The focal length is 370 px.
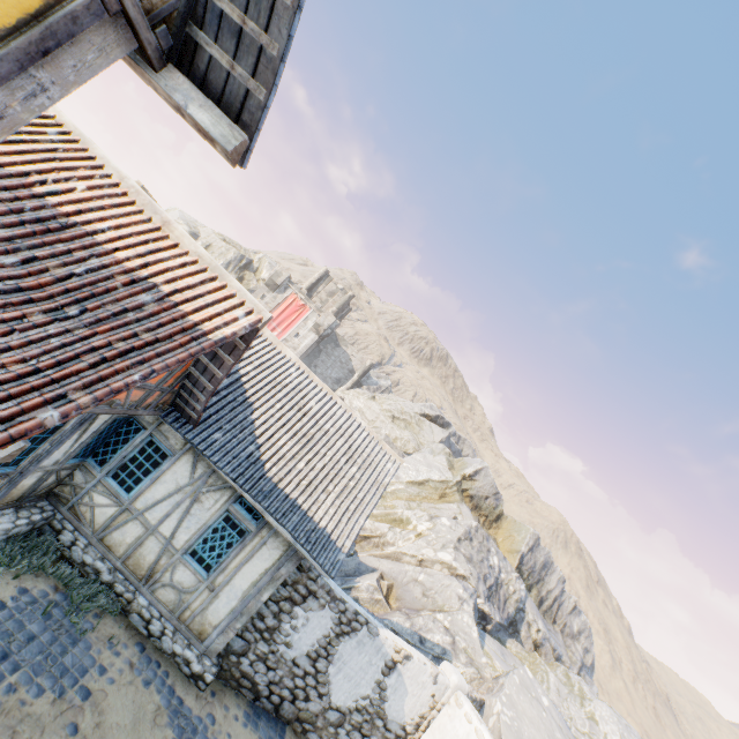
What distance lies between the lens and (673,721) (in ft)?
185

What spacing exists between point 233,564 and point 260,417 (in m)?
3.33

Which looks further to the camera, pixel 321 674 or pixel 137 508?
pixel 321 674

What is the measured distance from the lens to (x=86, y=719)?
5652 mm

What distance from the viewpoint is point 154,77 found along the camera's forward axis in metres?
3.54

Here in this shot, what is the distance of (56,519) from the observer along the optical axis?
7863 mm

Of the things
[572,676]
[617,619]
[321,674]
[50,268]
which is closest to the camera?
[50,268]

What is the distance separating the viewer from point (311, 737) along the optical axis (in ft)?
29.6

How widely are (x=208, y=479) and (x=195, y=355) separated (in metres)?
4.22

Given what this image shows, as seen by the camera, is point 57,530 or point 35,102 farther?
point 57,530

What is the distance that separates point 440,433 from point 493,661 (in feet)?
86.3

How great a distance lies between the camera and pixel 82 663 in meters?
6.28

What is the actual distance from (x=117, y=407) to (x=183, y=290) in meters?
2.32

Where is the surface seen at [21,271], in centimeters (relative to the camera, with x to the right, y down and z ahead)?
(-451, -126, 479)

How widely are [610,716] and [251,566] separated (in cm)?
1981

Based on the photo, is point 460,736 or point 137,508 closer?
point 137,508

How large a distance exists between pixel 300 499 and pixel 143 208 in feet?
21.9

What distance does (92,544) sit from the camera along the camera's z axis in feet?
26.1

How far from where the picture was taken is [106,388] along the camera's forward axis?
4449 mm

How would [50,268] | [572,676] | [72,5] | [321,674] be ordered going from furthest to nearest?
[572,676], [321,674], [50,268], [72,5]

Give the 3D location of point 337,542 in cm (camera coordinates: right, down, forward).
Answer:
(-74, 400, 855)

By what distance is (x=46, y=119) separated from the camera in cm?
640

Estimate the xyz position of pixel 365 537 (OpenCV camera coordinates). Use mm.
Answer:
(-237, 9847, 21656)
